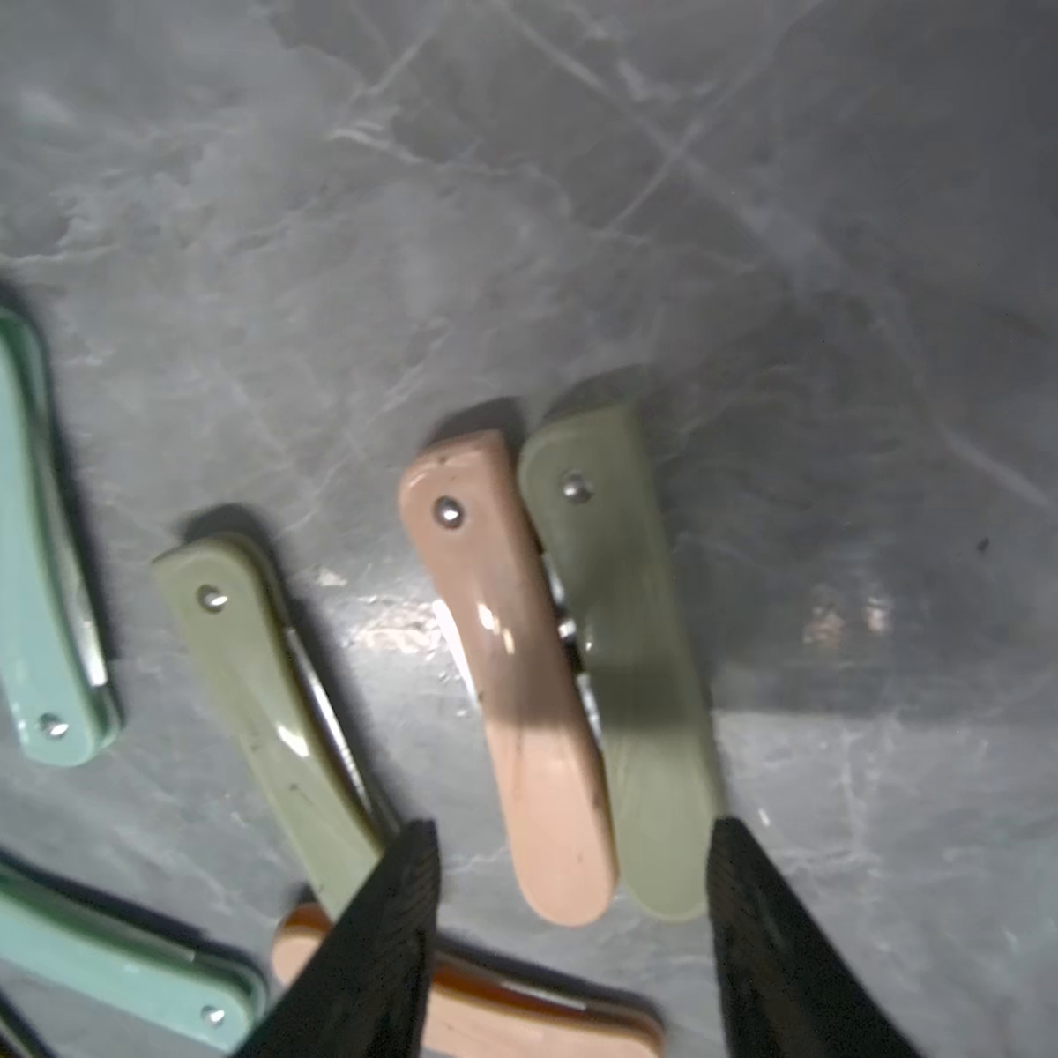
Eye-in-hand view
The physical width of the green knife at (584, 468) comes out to 2.1 centimetres.
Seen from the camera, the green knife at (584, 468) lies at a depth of 10.1 centimetres.
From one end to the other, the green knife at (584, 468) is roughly 9.7 centimetres.
